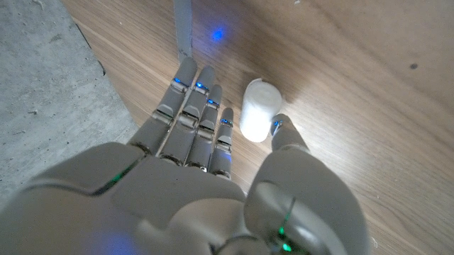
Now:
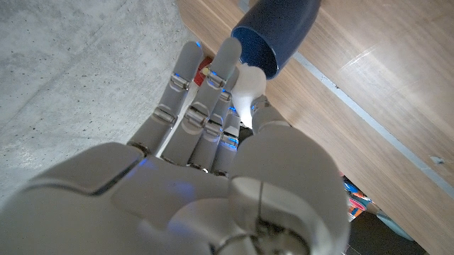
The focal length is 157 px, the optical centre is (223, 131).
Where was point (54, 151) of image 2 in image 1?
out of view
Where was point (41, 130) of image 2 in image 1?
out of view
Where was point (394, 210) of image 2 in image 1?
out of view
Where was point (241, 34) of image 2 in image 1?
hidden
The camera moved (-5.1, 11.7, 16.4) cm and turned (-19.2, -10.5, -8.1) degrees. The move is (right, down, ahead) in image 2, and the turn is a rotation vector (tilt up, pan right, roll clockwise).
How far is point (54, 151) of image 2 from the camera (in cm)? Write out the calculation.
Match in image 1: out of view, so can't triangulate
Estimated depth ≈ 48.2 cm
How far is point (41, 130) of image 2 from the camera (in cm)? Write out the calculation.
Match in image 1: out of view, so can't triangulate
Estimated depth ≈ 40.5 cm
